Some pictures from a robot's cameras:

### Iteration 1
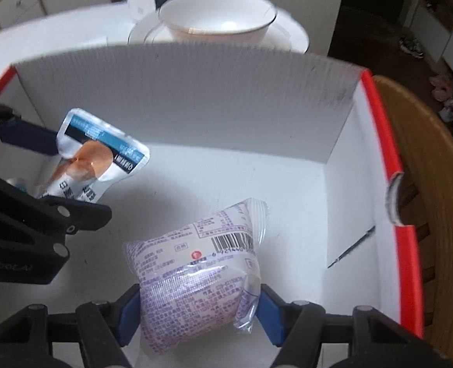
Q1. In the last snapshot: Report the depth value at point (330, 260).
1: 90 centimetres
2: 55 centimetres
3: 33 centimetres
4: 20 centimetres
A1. 4


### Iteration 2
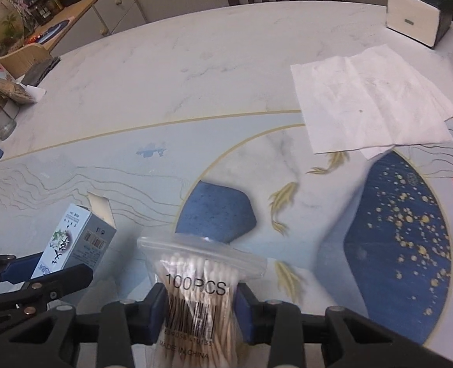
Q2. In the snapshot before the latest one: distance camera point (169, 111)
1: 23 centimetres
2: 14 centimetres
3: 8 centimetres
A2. 1

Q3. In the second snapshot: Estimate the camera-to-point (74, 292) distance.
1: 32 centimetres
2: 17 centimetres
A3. 2

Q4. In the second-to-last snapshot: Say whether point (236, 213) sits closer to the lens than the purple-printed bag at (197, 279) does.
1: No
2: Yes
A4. 1

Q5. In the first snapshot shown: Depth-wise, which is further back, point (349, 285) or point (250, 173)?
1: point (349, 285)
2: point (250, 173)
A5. 2

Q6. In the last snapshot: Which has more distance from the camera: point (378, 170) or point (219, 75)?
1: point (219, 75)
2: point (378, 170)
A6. 1

